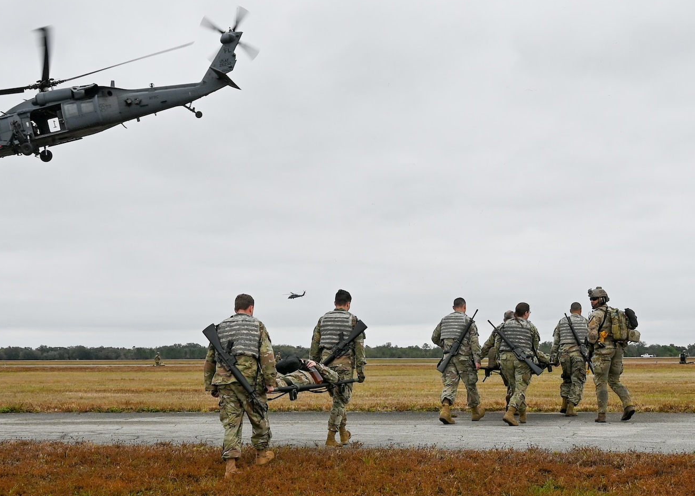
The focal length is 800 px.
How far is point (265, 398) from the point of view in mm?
11399

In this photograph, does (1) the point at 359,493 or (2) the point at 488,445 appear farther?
(2) the point at 488,445

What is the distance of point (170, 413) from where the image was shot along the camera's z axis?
20.9 metres

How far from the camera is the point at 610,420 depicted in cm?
1702

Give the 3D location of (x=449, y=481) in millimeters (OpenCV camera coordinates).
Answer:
(1225, 2811, 9592)

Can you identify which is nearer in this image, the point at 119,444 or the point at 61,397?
the point at 119,444

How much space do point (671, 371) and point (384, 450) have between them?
4560 cm

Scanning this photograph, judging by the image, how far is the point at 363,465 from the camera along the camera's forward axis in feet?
34.9

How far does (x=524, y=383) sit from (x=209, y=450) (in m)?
7.18

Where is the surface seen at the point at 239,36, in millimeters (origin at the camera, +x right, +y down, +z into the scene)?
(-4063, -7940, 29703)

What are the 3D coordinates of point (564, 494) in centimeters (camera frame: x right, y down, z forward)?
(245, 278, 904)

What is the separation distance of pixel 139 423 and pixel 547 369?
9264 mm

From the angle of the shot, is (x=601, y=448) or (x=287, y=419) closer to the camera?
(x=601, y=448)

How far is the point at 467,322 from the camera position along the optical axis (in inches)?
659

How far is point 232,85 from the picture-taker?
28585mm

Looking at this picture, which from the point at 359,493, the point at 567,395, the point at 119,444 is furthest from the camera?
the point at 567,395

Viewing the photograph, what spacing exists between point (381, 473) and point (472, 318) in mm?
7153

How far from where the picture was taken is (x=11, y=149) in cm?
2627

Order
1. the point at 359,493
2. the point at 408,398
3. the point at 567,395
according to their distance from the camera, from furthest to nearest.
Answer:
the point at 408,398 > the point at 567,395 > the point at 359,493

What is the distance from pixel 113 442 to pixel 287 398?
45.8 ft

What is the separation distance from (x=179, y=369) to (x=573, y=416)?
53.1 m

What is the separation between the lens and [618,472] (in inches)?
385

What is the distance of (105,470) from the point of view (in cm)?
1070
